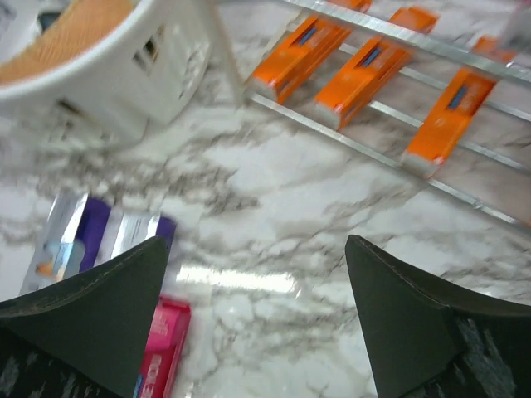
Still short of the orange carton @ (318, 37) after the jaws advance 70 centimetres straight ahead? No
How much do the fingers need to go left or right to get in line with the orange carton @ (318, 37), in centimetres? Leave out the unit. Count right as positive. +6.8
